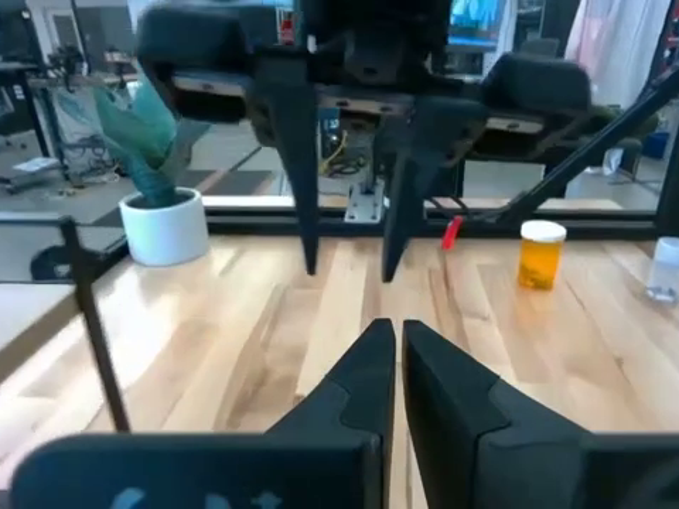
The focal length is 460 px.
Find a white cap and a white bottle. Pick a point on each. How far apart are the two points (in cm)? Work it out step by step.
White cap: at (545, 232), depth ≈ 48.3 cm
White bottle: at (674, 253), depth ≈ 45.6 cm
Gap across the image ≈ 12.2 cm
Depth gap = 48.3 - 45.6 = 2.7 cm
Straight-line distance = √(gap across the image² + depth gap²) = √(12.2² + 2.7²) = 12.5 cm
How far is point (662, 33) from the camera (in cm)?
338.0
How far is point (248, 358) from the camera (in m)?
0.396
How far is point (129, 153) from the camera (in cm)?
52.0
